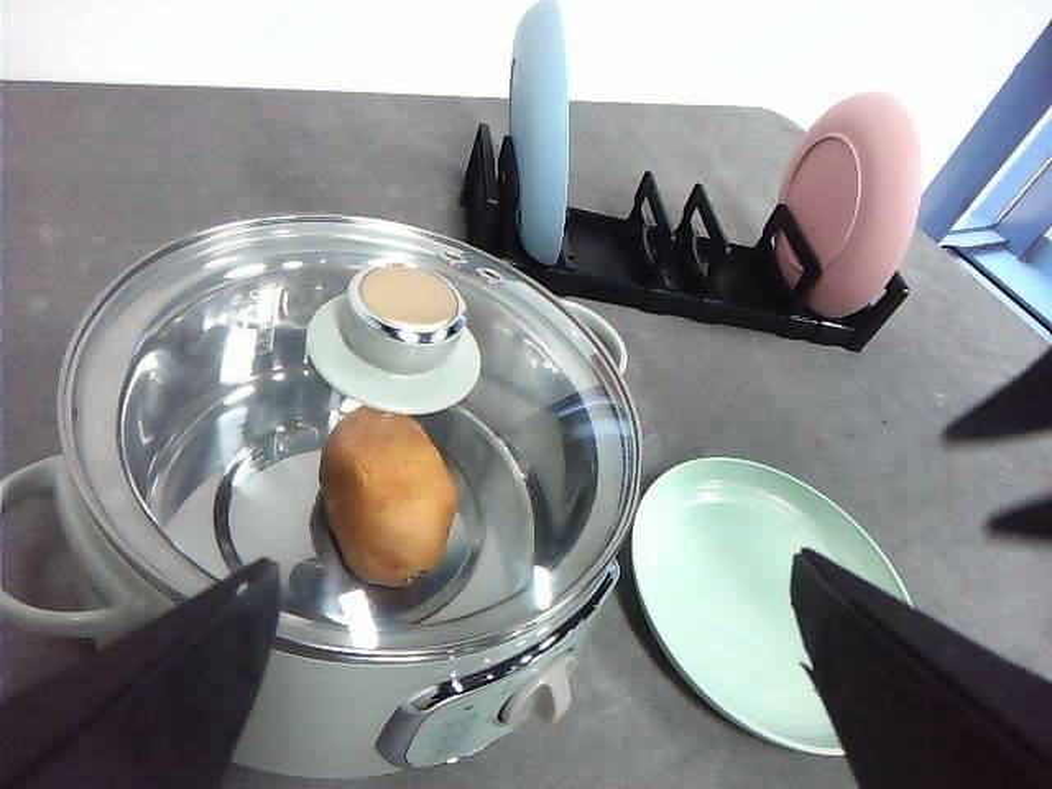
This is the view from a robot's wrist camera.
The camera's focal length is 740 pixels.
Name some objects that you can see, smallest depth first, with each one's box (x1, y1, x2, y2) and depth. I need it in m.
1. brown bread roll: [319, 408, 457, 587]; 0.340 m
2. clear glass lid: [59, 217, 639, 659]; 0.365 m
3. light blue plate: [510, 0, 569, 265]; 0.517 m
4. light green plate: [633, 457, 909, 754]; 0.522 m
5. pink plate: [776, 92, 920, 317]; 0.650 m
6. black dish rack: [460, 123, 909, 352]; 0.710 m

